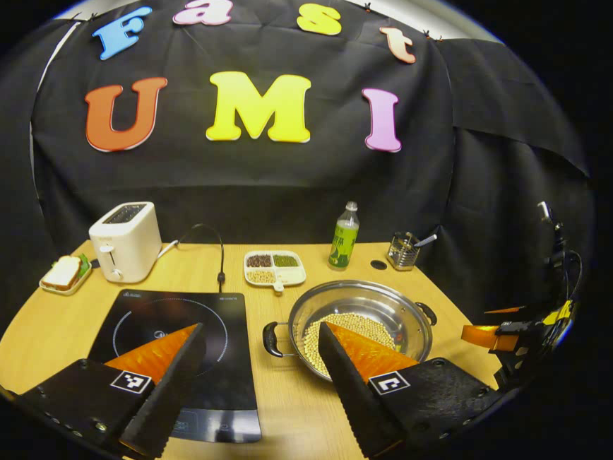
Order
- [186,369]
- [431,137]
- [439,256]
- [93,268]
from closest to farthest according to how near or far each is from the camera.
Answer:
1. [186,369]
2. [93,268]
3. [431,137]
4. [439,256]

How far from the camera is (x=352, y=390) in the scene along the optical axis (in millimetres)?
76

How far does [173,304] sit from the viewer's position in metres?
0.338

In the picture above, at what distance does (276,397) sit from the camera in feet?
0.788

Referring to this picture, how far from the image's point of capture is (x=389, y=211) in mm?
906

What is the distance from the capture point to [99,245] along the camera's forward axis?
325 mm

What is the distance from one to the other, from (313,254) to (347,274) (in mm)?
138

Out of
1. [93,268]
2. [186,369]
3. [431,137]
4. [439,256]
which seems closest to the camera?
[186,369]

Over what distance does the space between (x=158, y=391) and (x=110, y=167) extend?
2.541 ft

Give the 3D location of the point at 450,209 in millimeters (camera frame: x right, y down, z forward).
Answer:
(681, -108, 899)

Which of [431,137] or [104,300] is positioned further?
[431,137]

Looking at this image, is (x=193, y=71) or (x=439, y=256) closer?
(x=193, y=71)

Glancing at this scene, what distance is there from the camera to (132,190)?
1.808 ft

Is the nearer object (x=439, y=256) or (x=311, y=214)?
(x=311, y=214)

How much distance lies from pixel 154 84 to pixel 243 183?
495mm

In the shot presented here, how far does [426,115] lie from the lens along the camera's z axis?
0.748 meters

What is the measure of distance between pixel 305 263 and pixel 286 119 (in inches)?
20.08

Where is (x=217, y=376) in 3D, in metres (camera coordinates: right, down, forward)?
(-0.113, 0.231, 0.233)

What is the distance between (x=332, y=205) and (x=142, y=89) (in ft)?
2.660

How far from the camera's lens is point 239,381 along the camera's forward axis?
23.5 cm

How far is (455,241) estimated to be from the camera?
85.8cm

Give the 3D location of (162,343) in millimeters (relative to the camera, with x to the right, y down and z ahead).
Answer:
(-80, 75, 95)

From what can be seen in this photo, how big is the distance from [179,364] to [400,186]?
3.132ft
